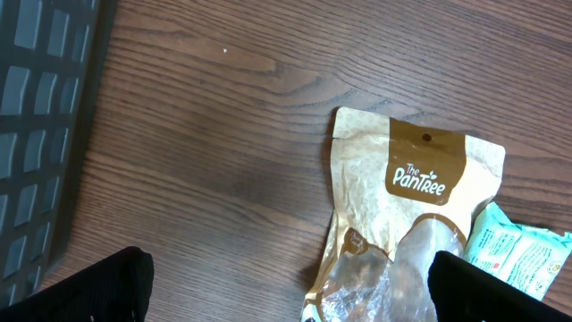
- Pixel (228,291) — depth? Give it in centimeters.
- About 27.5 centimeters.
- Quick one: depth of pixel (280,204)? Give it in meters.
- About 0.262 meters.
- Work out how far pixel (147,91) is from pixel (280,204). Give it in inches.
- About 5.9 inches.
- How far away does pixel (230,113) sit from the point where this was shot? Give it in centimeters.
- About 25.0 centimeters.
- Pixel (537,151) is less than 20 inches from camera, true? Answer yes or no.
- Yes.
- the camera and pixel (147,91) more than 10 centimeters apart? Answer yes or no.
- Yes.
